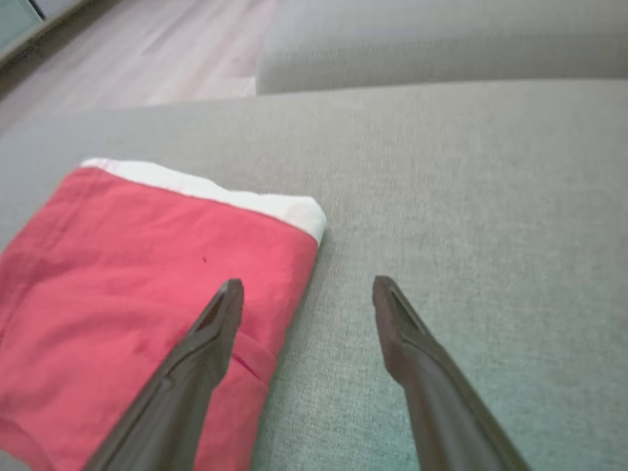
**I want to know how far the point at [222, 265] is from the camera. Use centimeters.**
15.8 centimeters

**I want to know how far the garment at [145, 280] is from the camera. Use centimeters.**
15.2 centimeters

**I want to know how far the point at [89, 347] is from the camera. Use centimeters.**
12.6 centimeters

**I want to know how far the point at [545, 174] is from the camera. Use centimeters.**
19.5 centimeters

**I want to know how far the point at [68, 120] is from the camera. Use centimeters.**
40.7 centimeters

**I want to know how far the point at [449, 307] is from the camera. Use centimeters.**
15.3 centimeters

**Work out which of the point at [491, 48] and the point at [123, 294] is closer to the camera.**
the point at [123, 294]

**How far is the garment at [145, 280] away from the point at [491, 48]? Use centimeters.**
46.5 centimeters

